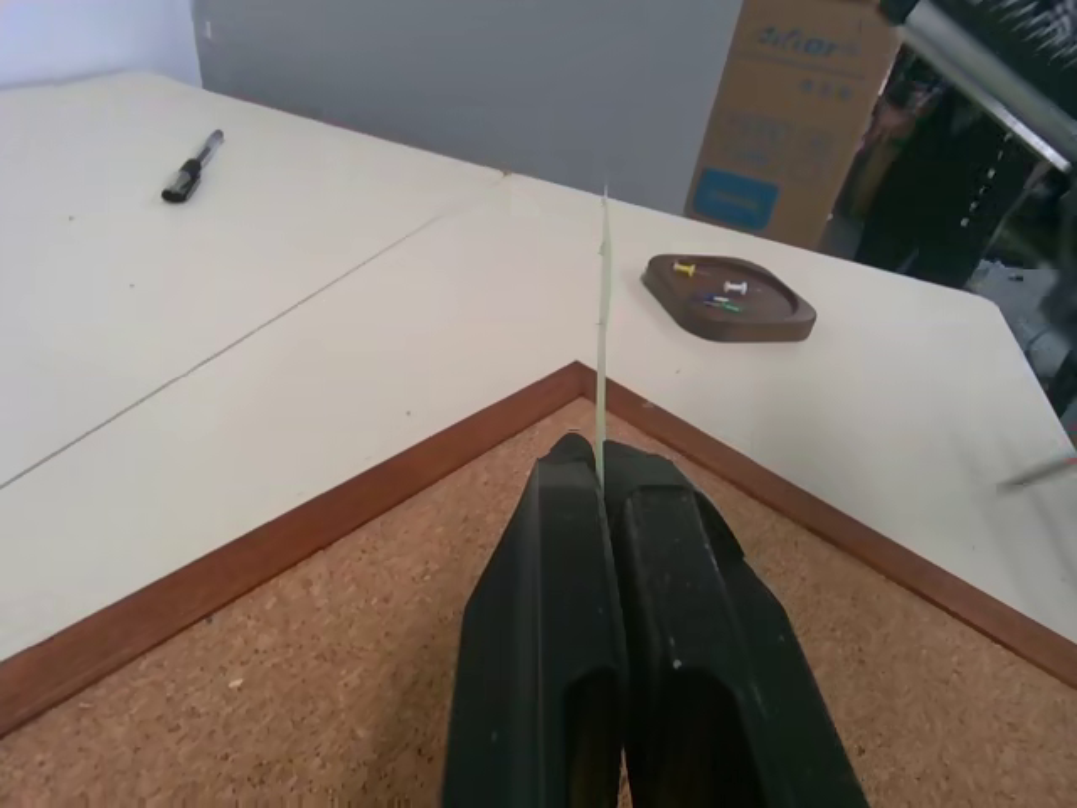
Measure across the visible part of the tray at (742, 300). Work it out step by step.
True size ≈ 9.8 cm
Edges: (652, 294), (810, 305)
Size in the image = sqrt((810 - 652)^2 + (305 - 294)^2) = 158 px
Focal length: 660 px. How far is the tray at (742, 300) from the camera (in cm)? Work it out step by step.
Depth = focal length * true size / size in the image = 660 * 9.8 / 158 = 40.9 cm
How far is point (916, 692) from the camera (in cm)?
18.6
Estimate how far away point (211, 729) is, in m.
0.148
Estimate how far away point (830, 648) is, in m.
0.194
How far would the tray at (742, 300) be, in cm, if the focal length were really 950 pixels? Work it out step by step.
Depth = focal length * true size / size in the image = 950 * 9.8 / 158 = 58.9 cm
